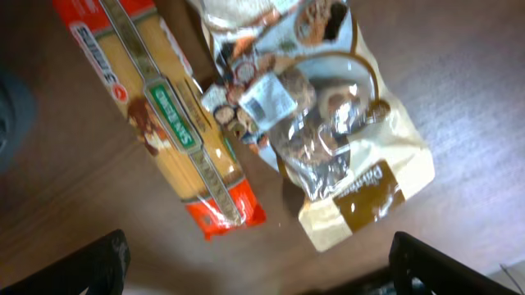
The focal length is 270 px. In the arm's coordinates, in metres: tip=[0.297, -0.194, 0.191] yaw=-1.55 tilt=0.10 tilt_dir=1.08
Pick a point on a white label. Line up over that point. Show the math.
White label: at (267, 102)
Where the gripper would land: (276, 116)
Error right in the picture ≈ -0.009 m
Error up in the picture ≈ 0.013 m
Picture right, in the arm's axes = (cos(yaw), sin(yaw)) = (cos(-1.55), sin(-1.55)) = (0.021, -1.000)
Picture up, in the arm's axes = (-sin(yaw), cos(yaw)) = (1.000, 0.021)
Move = error right × picture right + error up × picture up = -0.009 × (0.021, -1.000) + 0.013 × (1.000, 0.021) = (0.013, 0.009) m
New position = tip + move = (0.297, -0.194) + (0.013, 0.009) = (0.310, -0.185) m
Distance to move = √(0.013² + 0.009²) = 0.016 m
Already lined up (within 0.02 m)? 0.016 < 0.02, so yes
